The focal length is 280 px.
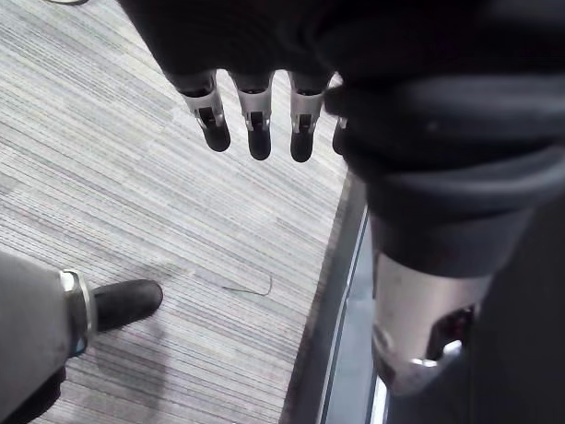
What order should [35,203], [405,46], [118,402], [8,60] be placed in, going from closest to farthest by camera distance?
[405,46], [118,402], [35,203], [8,60]

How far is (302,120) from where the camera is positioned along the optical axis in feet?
0.495

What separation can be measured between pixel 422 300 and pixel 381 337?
1.09 inches

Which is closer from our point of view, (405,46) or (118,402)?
(405,46)

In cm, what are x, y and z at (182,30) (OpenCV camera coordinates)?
(-2.7, -4.9, 7.9)

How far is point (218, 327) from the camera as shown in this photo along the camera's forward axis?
1.753 ft

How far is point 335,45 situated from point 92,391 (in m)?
0.574

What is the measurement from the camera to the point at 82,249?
0.499 m

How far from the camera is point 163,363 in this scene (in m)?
0.480

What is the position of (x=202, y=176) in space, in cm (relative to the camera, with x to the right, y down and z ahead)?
(-17.9, -8.0, 64.1)

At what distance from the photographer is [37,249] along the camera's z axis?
0.474 metres

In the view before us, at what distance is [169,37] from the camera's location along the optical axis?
0.267 feet

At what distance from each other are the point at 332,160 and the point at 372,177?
0.776 metres

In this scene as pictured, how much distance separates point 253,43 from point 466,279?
0.088m

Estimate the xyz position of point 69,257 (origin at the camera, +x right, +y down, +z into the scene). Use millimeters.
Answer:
(-361, 78, 488)

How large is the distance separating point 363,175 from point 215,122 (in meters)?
0.098

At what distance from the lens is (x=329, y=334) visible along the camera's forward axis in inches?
19.75

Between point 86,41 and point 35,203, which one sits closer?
point 35,203

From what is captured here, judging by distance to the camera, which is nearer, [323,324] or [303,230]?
[323,324]

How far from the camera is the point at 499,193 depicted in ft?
0.197

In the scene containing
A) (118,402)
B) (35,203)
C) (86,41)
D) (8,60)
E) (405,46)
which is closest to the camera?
(405,46)

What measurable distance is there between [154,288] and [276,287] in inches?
9.62

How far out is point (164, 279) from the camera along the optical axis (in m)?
0.530
